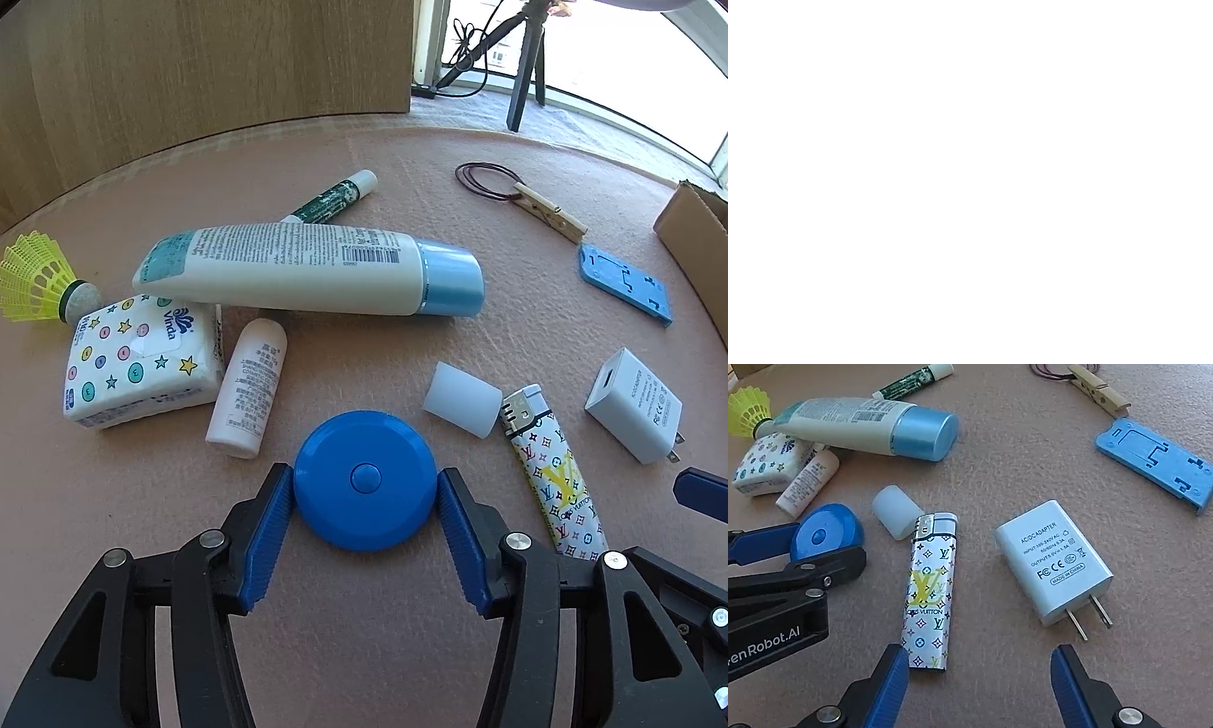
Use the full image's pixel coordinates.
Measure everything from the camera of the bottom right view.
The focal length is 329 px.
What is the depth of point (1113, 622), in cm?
14.1
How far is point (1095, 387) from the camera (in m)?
0.191
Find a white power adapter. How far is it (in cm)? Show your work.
Pixel: (1054, 562)
Opposite edges: (1025, 594), (1096, 552)
Apparent size = sqrt((1096 - 1025)^2 + (594 - 552)^2) = 82 px
Real size: about 3.5 cm
Distance from the camera = focal length * real size / apparent size = 329 * 3.5 / 82 = 14.0 cm
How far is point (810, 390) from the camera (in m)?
0.296
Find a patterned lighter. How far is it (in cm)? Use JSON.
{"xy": [929, 586], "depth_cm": 15.4}
